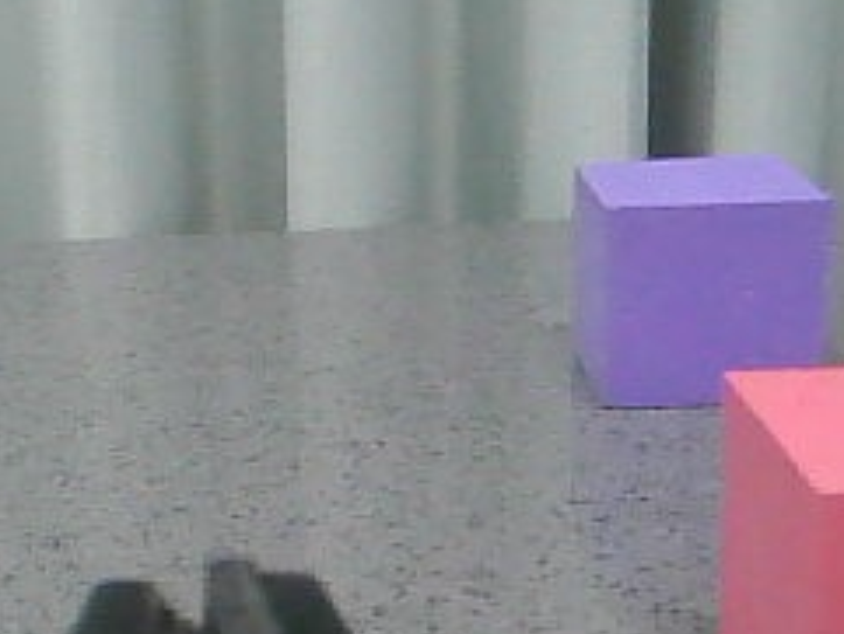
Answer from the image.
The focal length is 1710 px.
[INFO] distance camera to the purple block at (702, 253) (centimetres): 48
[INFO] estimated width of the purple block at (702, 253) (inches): 3
